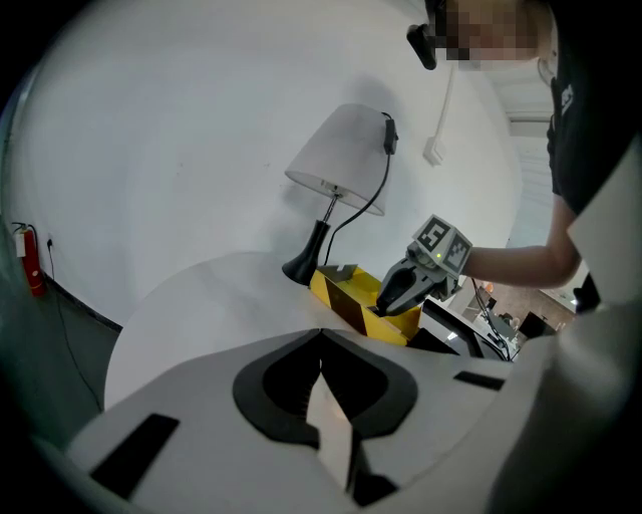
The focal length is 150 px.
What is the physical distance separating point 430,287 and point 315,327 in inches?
7.99

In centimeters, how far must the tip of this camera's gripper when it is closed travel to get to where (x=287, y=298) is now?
16.1

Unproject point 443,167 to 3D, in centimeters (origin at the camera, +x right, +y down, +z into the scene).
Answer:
(56.1, -40.3, 51.2)

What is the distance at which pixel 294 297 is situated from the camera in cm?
26.5

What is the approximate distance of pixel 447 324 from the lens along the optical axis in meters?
0.278

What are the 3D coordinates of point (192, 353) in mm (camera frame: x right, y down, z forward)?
(-122, 93, 104)

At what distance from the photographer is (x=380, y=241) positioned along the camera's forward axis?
0.571 metres

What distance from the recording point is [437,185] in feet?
1.773

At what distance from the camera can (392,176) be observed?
1.563 ft

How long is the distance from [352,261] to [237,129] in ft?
1.865

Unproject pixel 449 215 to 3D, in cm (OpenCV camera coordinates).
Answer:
(67.5, -21.3, 63.1)

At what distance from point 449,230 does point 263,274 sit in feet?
1.116

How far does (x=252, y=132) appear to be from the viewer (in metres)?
0.321

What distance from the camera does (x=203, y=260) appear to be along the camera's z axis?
41.1 centimetres

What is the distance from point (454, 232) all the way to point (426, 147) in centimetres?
52.2

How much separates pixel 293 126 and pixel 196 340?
50.2cm

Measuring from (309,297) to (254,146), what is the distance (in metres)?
0.412

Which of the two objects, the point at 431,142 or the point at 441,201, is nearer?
the point at 431,142

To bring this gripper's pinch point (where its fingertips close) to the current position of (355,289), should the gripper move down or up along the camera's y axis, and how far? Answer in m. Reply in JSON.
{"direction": "down", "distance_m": 0.038}

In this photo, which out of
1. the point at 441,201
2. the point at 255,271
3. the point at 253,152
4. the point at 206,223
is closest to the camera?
the point at 255,271

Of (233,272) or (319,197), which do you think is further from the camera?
(319,197)

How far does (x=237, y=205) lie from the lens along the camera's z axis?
38.8 centimetres

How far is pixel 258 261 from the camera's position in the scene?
0.336m

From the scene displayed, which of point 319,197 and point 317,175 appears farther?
point 319,197

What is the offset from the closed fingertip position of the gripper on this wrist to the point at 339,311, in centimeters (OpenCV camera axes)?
(2.8, 4.7, 15.4)

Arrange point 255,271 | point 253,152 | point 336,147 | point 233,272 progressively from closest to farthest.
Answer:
point 336,147, point 233,272, point 255,271, point 253,152

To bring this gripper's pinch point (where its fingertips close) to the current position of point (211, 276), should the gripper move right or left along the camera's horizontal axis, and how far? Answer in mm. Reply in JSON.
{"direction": "left", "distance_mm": 185}
